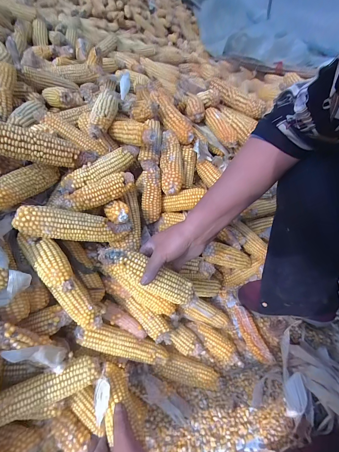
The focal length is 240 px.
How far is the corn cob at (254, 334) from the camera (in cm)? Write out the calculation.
Edges: (236, 304), (268, 364)
True span ≈ 16.7 cm
Span in the image = √((268 − 236)² + (364 − 304)²) = 68 px
Depth = focal length × true span ÷ span in the image = 240 × 16.7 ÷ 68 = 58.9 cm
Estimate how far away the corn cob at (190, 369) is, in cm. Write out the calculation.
Edges: (153, 365), (219, 387)
True span ≈ 15.3 cm
Span in the image = √((219 − 153)² + (387 − 365)²) = 70 px
Depth = focal length × true span ÷ span in the image = 240 × 15.3 ÷ 70 = 52.5 cm
